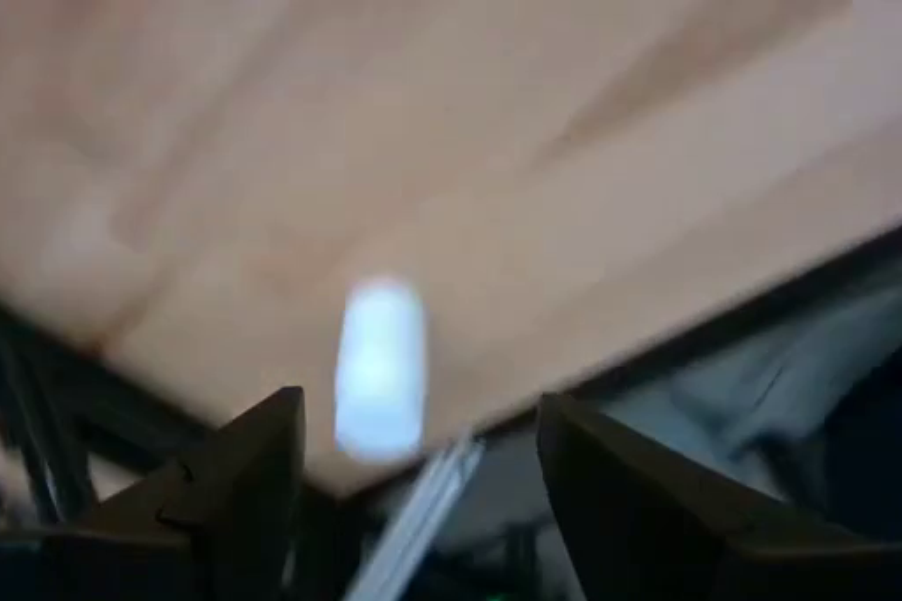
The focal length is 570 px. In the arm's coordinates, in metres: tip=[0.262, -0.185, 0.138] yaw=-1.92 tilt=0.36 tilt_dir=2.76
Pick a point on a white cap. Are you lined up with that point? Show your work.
White cap: at (383, 372)
Where the gripper would land: (408, 120)
Offset right in the image ~ -0.010 m
Offset up in the image ~ -0.094 m
Image right, in the arm's axes = (cos(yaw), sin(yaw)) = (cos(-1.92), sin(-1.92)) = (-0.342, -0.940)
Image up, in the arm's axes = (-sin(yaw), cos(yaw)) = (0.940, -0.342)
Move = offset right * image right + offset up * image up = -0.010 * (-0.342, -0.940) + (-0.094) * (0.940, -0.342) = (-0.085, 0.042) m
New position = tip + move = (0.262, -0.185) + (-0.085, 0.042) = (0.177, -0.143) m
Length of the move = sqrt((-0.085)**2 + 0.042**2) = 0.095 m
Lined up (within 0.02 m)? 0.095 >= 0.02, so no
